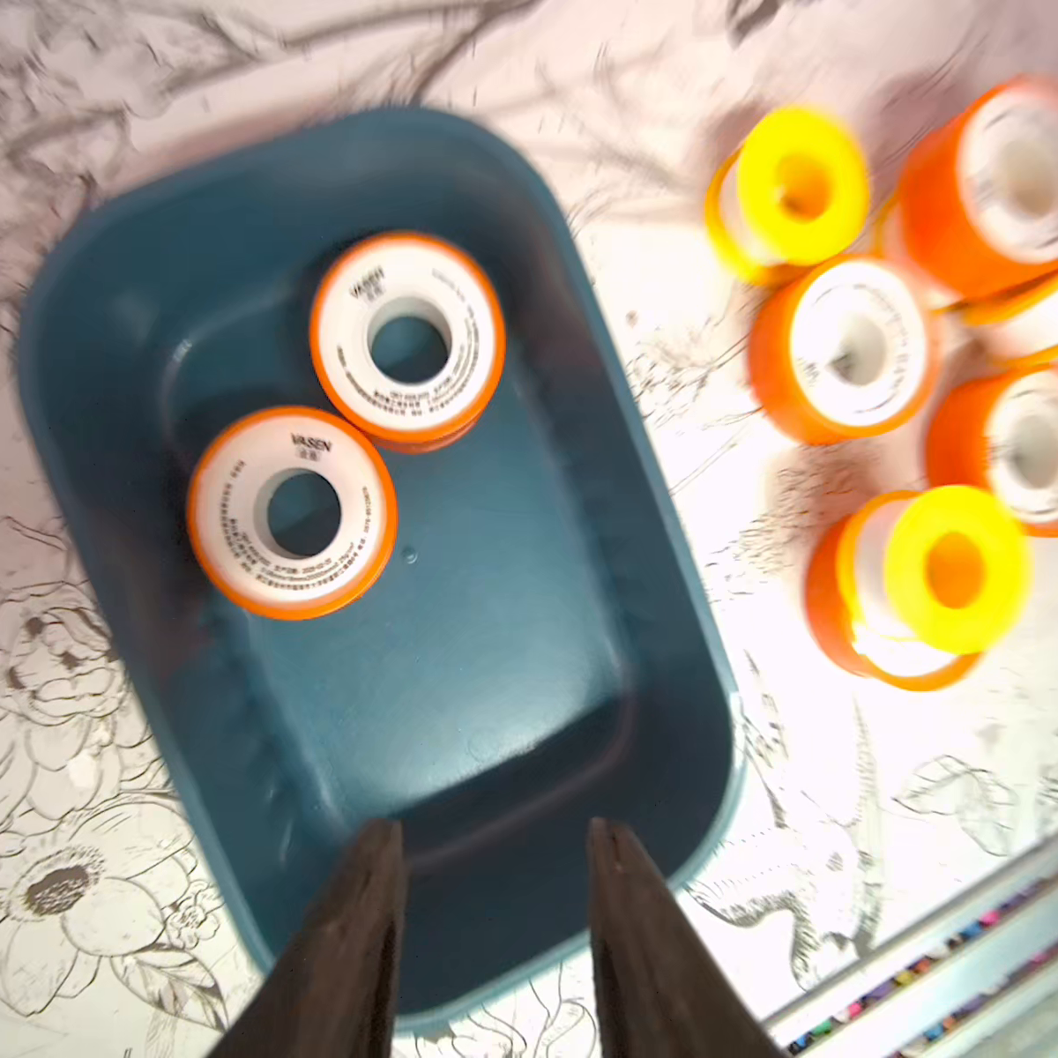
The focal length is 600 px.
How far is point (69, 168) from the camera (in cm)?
22.5
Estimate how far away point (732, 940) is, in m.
0.258
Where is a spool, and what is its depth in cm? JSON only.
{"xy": [289, 585], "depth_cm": 20.8}
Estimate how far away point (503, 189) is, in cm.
19.2
